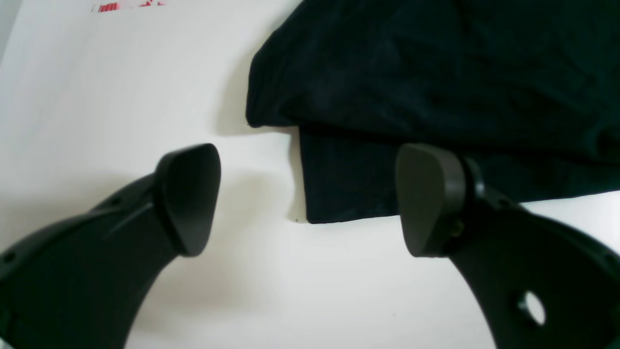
From this vantage point, how far off is the spot at pixel x=266, y=66?
=> 7.1 inches.
Can you measure the spot at pixel x=600, y=14 to the spot at pixel x=259, y=190?
=> 9.9 inches.
What distance is the spot at pixel x=266, y=153 from the camera at?
=> 7.8 inches.
Distance of the spot at pixel x=259, y=190 from the lens?
=> 7.7 inches.
Is the spot at pixel x=456, y=250 less than 3.9 inches away from where the picture was taken?
=> Yes.
Estimate how far from the lens the spot at pixel x=221, y=41 is.
=> 8.6 inches.
